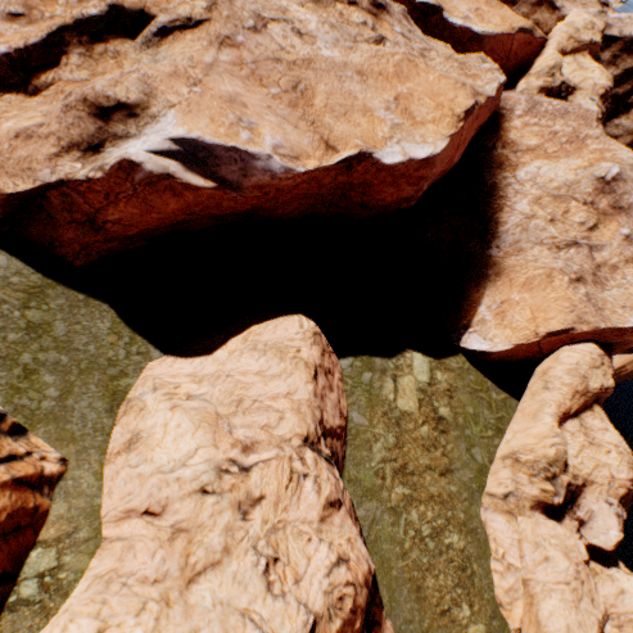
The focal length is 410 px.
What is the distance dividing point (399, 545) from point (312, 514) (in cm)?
653

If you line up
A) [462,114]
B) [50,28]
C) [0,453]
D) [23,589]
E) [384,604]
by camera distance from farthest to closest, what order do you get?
[462,114], [50,28], [384,604], [0,453], [23,589]

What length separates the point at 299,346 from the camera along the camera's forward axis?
63.5 feet

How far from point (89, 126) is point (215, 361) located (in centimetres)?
1092

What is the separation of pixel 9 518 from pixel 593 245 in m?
37.6

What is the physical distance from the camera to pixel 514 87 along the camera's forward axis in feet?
160

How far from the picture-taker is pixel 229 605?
11.7 meters

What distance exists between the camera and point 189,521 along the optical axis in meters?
12.6

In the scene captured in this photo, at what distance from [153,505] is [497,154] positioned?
4022 centimetres

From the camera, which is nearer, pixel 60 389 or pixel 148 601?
pixel 148 601

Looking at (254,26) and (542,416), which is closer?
(542,416)

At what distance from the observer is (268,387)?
17.2 m

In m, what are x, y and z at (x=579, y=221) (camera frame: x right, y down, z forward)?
(21.08, -7.46, 32.82)

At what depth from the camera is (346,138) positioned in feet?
71.4

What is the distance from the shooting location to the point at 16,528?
1177 cm

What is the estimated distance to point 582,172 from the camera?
35.3 meters

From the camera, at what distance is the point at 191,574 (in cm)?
1198

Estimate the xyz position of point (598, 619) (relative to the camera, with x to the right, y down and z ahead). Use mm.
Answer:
(13084, 14055, 17561)

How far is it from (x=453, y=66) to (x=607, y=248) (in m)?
19.0

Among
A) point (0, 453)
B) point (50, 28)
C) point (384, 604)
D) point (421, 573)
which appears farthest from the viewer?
point (50, 28)

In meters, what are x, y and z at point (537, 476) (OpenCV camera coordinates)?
(11.79, 8.61, 20.91)

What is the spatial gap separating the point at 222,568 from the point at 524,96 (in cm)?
4799

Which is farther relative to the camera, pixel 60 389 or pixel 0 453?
pixel 60 389
